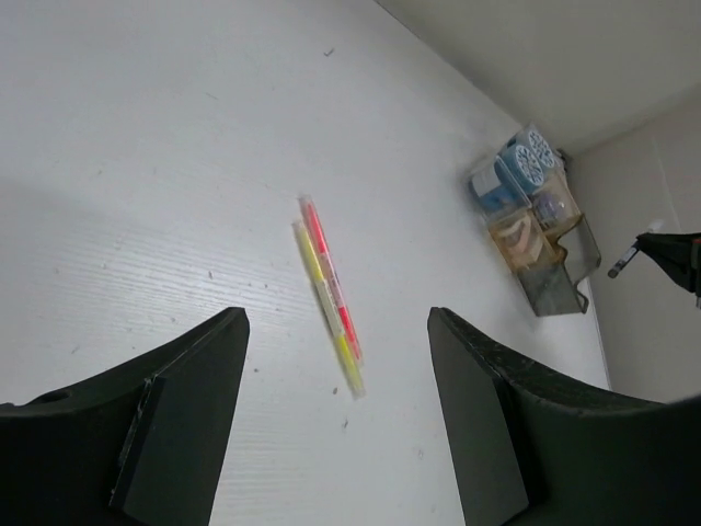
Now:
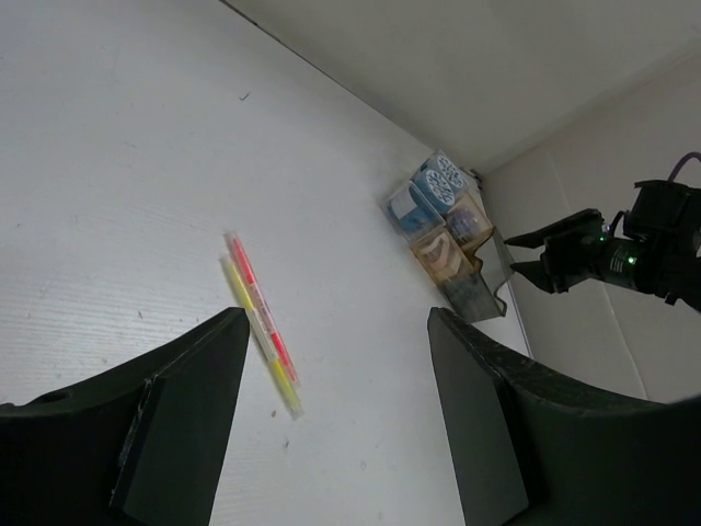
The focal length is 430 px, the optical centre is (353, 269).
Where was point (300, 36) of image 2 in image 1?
out of view
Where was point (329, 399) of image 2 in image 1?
[392, 381]
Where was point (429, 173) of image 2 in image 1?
[519, 149]
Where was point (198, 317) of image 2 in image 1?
[267, 283]
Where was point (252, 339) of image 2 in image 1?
[319, 311]
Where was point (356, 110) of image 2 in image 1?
[442, 74]
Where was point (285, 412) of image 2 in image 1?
[347, 391]
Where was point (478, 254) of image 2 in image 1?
[561, 242]
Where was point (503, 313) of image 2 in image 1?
[583, 309]
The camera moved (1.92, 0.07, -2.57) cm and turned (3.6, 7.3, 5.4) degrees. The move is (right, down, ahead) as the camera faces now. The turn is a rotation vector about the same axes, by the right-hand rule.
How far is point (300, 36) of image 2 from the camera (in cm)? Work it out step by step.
In image 1: out of view, so can't triangulate
Estimated depth ~ 60.5 cm
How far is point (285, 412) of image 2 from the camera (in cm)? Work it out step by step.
In image 1: (347, 391)
Lens distortion: small
Without the rotation = (347, 391) rotated by (-3.6, -7.3, -5.4) degrees = (304, 425)
Shift in x = 304 - 285 = 19 px
Pixels from centre = 304 - 353 = -49 px
Depth = (focal length * move right - pixels from centre * move ahead) / shift = (430 * 1.92 - (-49) * (-2.57)) / 19 = (825.6 - 125.93) / 19 = 699.67 / 19 = 36.8 cm
